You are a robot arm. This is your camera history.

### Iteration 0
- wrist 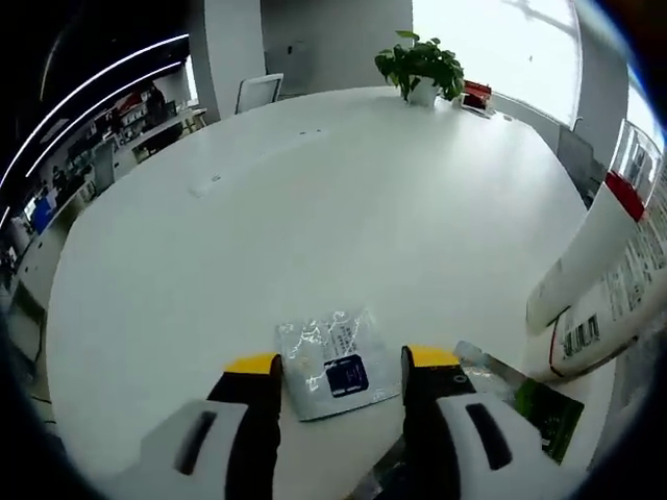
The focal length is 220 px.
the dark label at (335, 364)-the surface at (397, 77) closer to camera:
The dark label at (335, 364)
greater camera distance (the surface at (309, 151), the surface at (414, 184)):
The surface at (309, 151)
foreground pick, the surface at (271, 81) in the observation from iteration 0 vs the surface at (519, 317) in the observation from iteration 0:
The surface at (519, 317) in the observation from iteration 0

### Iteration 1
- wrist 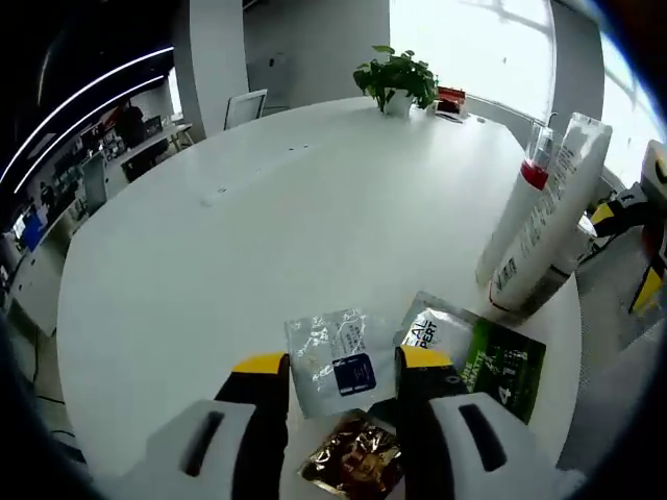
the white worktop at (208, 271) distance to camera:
0.219 metres
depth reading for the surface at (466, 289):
0.192 metres
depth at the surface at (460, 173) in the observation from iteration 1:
0.379 metres
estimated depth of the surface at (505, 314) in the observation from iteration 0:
0.127 metres
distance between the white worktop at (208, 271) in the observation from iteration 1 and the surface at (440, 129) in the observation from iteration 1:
0.828 metres
